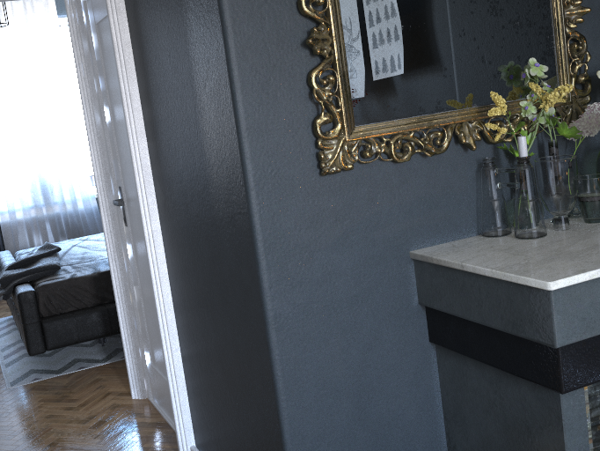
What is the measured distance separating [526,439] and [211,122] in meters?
1.29

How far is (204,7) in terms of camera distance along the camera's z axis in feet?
7.40

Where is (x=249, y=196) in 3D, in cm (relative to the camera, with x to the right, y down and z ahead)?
(-14, -8, 222)

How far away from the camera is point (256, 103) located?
2.20 metres

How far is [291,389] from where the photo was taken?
2.33m

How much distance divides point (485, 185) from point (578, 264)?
0.52m

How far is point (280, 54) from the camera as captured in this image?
7.28 ft

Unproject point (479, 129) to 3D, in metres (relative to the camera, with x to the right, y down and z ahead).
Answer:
(0.56, -0.30, 2.48)

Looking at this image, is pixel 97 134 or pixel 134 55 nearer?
pixel 134 55

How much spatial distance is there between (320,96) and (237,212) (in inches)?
16.7

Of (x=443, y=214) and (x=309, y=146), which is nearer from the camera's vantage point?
(x=309, y=146)

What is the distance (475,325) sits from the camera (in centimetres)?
228

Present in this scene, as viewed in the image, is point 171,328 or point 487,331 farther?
point 171,328

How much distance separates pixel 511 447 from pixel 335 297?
2.15ft

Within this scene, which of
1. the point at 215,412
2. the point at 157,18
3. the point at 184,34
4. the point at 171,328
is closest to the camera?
the point at 184,34

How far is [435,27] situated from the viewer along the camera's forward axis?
2.41 metres

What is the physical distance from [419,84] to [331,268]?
625 millimetres

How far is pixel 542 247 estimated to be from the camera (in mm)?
2274

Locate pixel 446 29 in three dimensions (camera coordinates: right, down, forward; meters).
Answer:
(0.45, -0.61, 2.42)

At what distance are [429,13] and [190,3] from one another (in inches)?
28.9

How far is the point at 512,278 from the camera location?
203 centimetres

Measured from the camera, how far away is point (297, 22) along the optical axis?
2.23 metres

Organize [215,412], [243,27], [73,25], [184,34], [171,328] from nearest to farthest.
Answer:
[243,27]
[184,34]
[215,412]
[171,328]
[73,25]
